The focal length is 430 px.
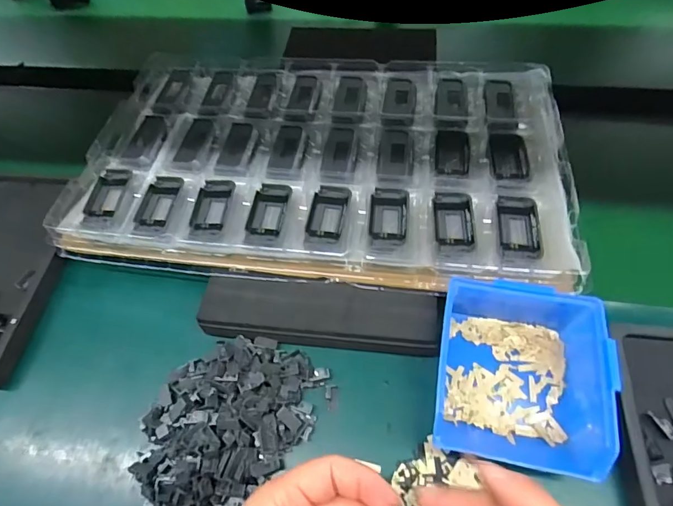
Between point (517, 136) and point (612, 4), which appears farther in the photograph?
point (612, 4)

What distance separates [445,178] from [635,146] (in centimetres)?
53.3

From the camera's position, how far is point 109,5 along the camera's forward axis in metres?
0.86

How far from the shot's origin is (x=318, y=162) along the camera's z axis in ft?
1.53

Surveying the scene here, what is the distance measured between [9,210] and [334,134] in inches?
15.71

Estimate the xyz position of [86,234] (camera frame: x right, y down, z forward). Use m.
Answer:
(-0.247, -0.018, 0.424)

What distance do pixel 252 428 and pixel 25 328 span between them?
26.1 centimetres

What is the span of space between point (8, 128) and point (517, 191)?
3.427ft

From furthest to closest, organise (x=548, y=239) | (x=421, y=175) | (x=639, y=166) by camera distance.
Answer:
(x=639, y=166)
(x=421, y=175)
(x=548, y=239)

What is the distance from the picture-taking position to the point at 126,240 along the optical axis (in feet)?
1.38

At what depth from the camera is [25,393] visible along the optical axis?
0.40 meters

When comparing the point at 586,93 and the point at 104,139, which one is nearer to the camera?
the point at 104,139

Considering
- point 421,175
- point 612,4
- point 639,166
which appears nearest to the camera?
point 421,175

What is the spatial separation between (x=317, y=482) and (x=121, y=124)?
479mm

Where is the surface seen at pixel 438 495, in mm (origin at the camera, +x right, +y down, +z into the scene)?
(47, 111, 196)

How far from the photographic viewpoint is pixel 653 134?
72.5cm

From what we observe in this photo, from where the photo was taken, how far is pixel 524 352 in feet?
1.26

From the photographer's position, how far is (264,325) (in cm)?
40.4

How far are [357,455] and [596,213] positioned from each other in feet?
1.60

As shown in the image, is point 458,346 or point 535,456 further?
point 458,346

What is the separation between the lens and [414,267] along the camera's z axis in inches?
15.28

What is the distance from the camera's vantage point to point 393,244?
39.5 centimetres

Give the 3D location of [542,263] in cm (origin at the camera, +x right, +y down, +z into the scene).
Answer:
(17.8, 0.9, 37.1)
